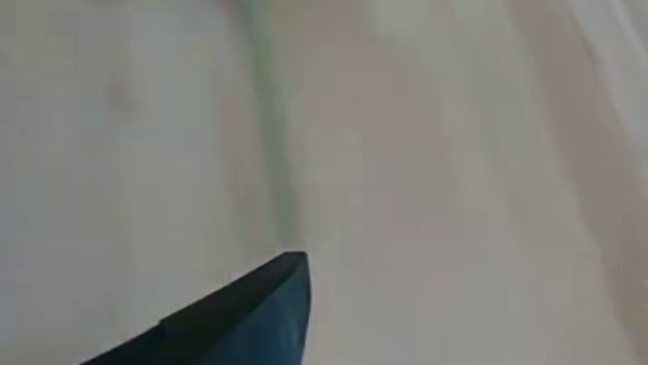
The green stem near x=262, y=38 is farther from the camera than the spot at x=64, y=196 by 0.058 meters.
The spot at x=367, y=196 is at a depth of 0.300 meters.
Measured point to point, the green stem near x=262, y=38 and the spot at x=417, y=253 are 0.154 meters apart.
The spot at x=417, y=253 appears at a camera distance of 0.286 meters.
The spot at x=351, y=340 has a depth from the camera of 0.264 meters.
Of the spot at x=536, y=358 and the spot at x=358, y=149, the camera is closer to the spot at x=536, y=358.
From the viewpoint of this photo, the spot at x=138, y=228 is 0.283 meters away.
